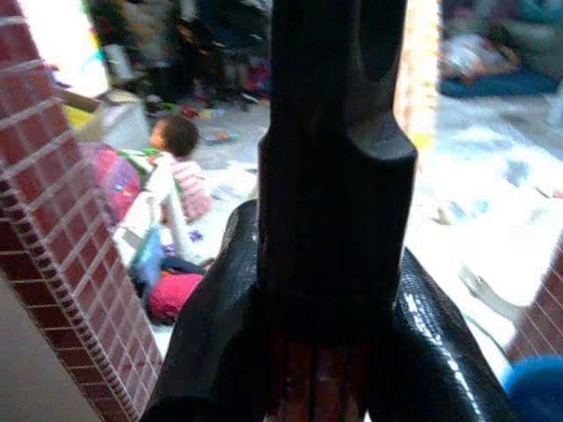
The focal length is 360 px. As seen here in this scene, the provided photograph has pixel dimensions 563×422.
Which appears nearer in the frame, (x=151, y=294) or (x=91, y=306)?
(x=91, y=306)

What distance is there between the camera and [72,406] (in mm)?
646

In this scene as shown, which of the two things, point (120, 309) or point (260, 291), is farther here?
point (120, 309)

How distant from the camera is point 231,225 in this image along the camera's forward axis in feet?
0.27

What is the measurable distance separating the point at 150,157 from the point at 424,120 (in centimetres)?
78.7

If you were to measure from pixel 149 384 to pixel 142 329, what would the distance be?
4.74 inches

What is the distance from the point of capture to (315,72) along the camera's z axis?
0.06 m

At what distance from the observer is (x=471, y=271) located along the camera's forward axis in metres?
1.08

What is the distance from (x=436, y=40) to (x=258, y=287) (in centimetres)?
109.1

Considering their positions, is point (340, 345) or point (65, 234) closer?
point (340, 345)

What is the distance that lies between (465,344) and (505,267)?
1224 millimetres

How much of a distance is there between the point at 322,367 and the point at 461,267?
1.18 meters

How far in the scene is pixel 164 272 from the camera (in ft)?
3.73

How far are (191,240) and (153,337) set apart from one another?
1.830 ft

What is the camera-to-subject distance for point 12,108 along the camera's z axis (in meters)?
0.42

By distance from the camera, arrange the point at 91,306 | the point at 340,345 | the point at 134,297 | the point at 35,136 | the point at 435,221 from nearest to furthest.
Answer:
the point at 340,345
the point at 35,136
the point at 91,306
the point at 134,297
the point at 435,221

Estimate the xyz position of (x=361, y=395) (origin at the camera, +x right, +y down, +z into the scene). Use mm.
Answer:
(14, 34, 65)

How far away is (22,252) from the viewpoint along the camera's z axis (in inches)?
17.40

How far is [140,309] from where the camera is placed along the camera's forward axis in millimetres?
727

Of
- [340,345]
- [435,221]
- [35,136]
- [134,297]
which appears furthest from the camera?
[435,221]

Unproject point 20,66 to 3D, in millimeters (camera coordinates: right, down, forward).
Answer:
(-326, -179, 436)

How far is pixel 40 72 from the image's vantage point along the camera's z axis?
1.541 ft

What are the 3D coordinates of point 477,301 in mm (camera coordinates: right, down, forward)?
(537, 254, 994)
